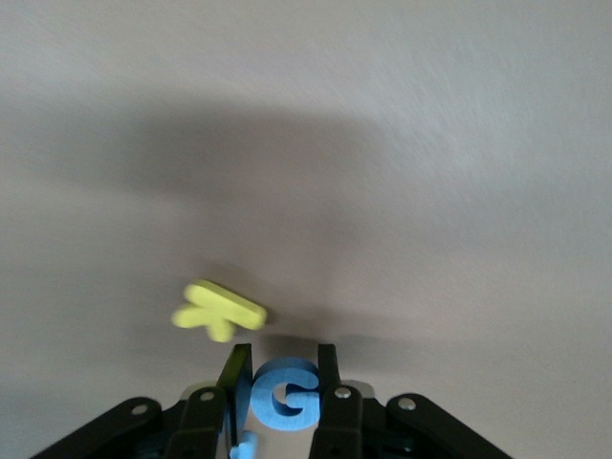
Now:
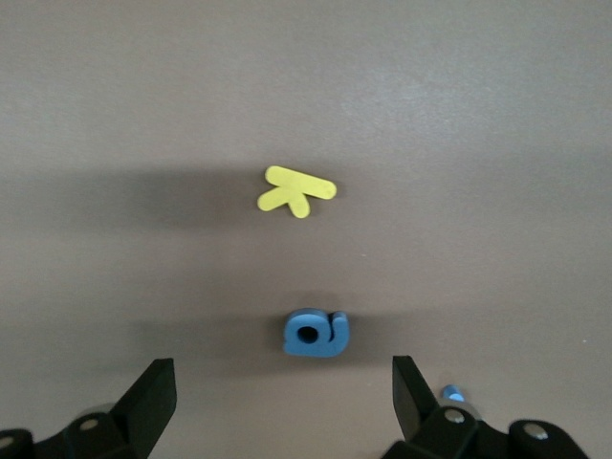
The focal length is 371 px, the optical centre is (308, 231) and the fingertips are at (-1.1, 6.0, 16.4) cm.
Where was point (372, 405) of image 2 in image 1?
out of view
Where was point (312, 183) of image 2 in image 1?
[236, 309]
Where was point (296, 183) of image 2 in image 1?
[219, 306]
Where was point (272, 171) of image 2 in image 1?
[193, 290]
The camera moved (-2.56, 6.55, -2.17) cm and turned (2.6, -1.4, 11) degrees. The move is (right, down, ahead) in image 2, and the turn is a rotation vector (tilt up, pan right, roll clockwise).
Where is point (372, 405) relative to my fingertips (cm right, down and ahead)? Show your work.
Match in image 1: out of view, so can't triangulate
Depth ~ 20.7 cm
Right of the camera = (x - centre x) * depth / focal length = (372 - 308) * 20.7 / 371 = 3.6 cm
Down from the camera = (y - centre y) * depth / focal length = (405 - 231) * 20.7 / 371 = 9.7 cm
Offset = (right, down, depth) - fingertips = (3.6, 9.7, 20.7) - (-1.1, 6.0, 16.4) = (4.7, 3.7, 4.3) cm
Is that point where the fingertips would close? no
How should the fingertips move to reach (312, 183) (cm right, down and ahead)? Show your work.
Match in image 1: (236, 309)
Lens distortion: small
With the camera's turn undone = (236, 309) rotated by (-2.6, 1.4, -11) degrees = (262, 338)
Parallax in y = 338 - 183 = 155 px
Pixels from centre = 338 - 231 = 107 px
Depth = (focal length * move down - pixels from centre * move ahead) / parallax = (371 * 6.55 - 107 * (-2.17)) / 155 = (2430.05 - (-232.19)) / 155 = 2662.24 / 155 = 17.2 cm
Right of the camera = (x - centre x) * depth / focal length = (312 - 308) * 17.2 / 371 = 0.2 cm
Down from the camera = (y - centre y) * depth / focal length = (183 - 231) * 17.2 / 371 = -2.2 cm
Offset = (right, down, depth) - fingertips = (0.2, -2.2, 17.2) - (-1.1, 6.0, 16.4) = (1.3, -8.2, 0.8) cm
Is that point where the fingertips would close? no
